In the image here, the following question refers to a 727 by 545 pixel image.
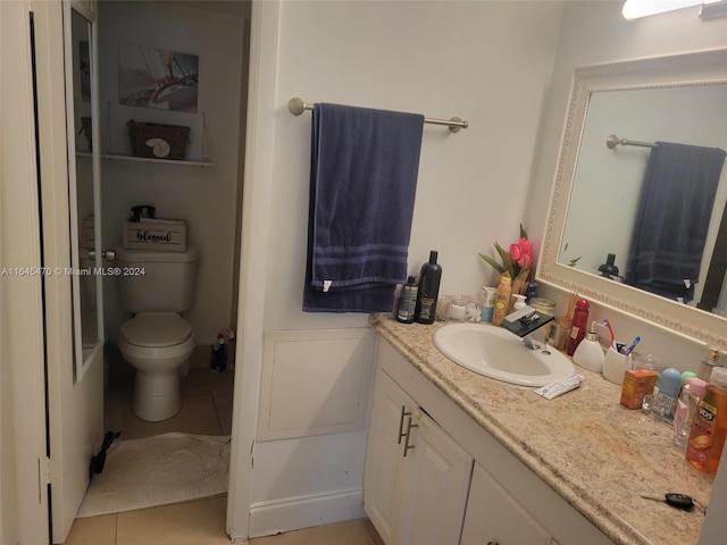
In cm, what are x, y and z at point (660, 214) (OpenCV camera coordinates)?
(88, -17, 151)

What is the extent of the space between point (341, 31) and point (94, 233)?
1236mm

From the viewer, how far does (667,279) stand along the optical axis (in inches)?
58.4

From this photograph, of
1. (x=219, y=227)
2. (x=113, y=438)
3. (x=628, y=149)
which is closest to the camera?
(x=628, y=149)

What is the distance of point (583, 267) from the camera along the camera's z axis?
5.78 ft

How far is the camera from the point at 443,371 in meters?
1.45

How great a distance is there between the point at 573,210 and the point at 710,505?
4.04ft

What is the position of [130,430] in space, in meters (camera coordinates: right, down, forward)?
(-1.16, 0.78, 2.53)

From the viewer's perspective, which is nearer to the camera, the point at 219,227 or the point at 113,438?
the point at 113,438

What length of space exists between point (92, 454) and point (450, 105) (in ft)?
6.62

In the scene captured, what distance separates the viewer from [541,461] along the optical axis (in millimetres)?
1074

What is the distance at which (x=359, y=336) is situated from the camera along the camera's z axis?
1.90 m

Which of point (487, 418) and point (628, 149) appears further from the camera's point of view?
point (628, 149)

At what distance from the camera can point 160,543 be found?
74.4 inches

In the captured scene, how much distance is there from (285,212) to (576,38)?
3.93 ft

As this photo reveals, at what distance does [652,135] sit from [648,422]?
838mm

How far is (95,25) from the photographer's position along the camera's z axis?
6.53 feet

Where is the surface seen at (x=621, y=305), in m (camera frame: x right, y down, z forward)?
(0.82, 0.11, 1.61)

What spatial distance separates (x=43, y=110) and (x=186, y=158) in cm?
138

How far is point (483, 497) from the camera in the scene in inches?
50.3

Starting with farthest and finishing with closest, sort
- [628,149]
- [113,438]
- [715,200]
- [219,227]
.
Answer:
[219,227] → [113,438] → [628,149] → [715,200]

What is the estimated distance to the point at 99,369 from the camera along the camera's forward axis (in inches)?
84.9

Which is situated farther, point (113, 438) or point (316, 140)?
point (113, 438)
